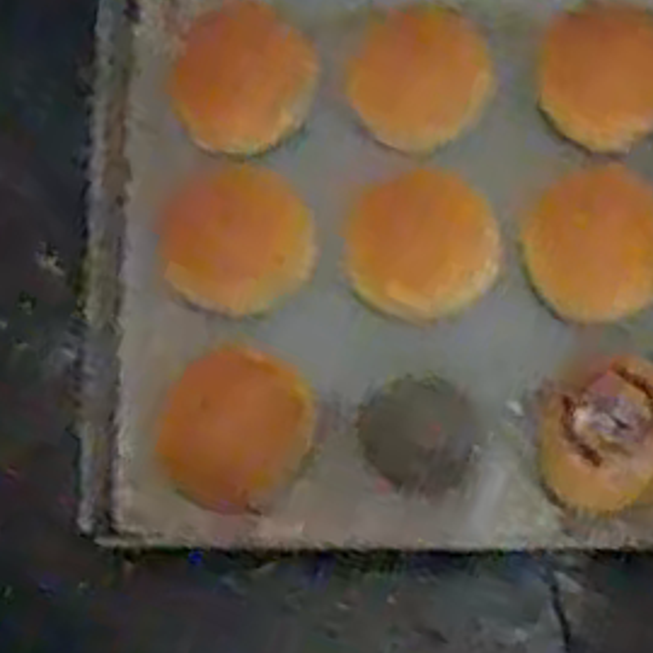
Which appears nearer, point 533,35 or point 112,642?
point 112,642

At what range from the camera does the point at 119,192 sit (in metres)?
0.928

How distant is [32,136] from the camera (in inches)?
36.38

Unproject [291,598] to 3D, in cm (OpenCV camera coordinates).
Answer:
(-2.3, 17.8, 88.3)

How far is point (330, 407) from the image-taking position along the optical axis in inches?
36.19

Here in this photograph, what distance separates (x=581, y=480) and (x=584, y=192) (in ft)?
0.684

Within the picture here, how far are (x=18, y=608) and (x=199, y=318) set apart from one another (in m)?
0.224

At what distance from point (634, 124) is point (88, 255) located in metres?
0.383

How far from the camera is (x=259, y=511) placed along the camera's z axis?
897 mm

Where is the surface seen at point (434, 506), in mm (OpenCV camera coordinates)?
(71, 119, 896)

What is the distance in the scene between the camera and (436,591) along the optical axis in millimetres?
880

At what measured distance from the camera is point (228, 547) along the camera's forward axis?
0.890 meters

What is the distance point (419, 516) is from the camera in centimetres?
89.5

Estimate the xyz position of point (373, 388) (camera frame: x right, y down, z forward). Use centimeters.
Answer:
(3.2, 4.2, 92.3)

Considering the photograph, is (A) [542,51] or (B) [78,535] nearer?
(B) [78,535]

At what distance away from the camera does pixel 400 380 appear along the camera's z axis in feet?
3.034

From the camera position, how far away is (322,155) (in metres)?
0.956

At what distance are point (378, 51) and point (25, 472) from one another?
1.237ft

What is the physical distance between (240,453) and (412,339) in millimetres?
140

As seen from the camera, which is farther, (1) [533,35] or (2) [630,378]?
(1) [533,35]

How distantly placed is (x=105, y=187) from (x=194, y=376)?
137mm
